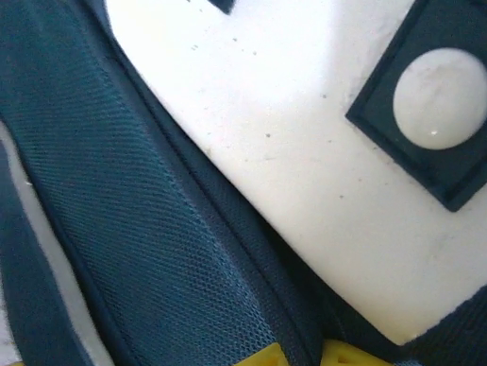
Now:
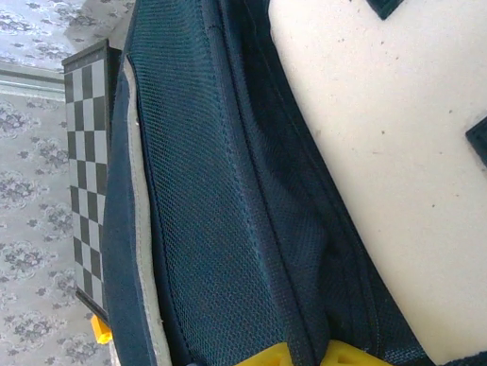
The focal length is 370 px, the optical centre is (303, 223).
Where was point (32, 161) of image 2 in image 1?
out of view
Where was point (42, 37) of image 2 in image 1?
out of view
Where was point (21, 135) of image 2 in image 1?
out of view
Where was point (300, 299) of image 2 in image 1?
moved
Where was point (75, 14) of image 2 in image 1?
out of view
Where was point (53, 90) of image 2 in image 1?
out of view
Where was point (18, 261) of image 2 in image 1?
out of view
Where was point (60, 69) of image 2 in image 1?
out of view
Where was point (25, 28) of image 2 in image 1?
out of view
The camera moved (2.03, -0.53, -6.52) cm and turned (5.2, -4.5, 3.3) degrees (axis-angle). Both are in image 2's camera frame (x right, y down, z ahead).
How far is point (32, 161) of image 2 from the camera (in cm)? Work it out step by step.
In image 1: out of view, so can't triangulate
Depth by eye ≈ 61.8 cm
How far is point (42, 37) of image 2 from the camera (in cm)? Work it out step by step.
In image 1: out of view, so can't triangulate
Depth by eye ≈ 52.8 cm
